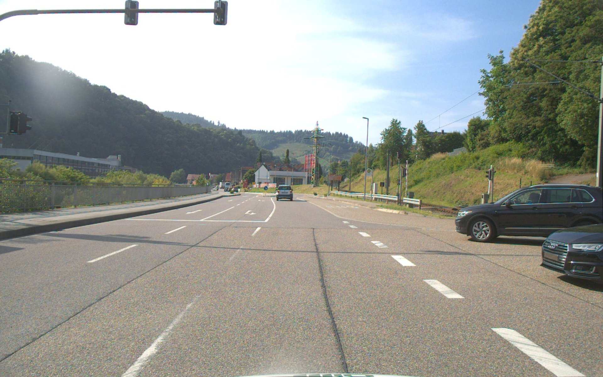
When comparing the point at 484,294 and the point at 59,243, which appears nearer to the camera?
the point at 484,294

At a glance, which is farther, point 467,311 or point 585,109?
point 585,109

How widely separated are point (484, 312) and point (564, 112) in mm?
35013

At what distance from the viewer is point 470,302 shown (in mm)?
6942

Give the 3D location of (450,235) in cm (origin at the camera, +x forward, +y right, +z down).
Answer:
(1657, 471, 156)

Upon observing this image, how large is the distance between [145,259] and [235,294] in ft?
12.8

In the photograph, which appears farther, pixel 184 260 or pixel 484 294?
pixel 184 260

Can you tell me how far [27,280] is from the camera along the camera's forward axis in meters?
8.00

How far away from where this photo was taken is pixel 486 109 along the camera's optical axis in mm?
54235

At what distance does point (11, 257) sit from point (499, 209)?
1234 cm

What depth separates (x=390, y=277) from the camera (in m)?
8.70

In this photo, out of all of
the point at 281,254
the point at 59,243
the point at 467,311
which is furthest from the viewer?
the point at 59,243

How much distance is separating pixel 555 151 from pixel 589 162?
12.9 ft

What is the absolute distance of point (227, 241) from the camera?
14.0m

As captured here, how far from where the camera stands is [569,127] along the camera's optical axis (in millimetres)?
34852

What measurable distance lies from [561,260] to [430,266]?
8.00 feet

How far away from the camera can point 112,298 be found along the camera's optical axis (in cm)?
685

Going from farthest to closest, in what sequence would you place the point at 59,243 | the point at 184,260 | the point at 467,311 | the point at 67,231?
the point at 67,231
the point at 59,243
the point at 184,260
the point at 467,311

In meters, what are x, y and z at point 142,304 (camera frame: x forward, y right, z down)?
(6.56, -2.12, 1.47)

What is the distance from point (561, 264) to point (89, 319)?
288 inches

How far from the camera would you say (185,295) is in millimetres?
7150

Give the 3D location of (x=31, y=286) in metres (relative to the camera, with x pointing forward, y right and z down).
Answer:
(7.45, -4.03, 1.42)

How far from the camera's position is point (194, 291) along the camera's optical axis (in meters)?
7.34
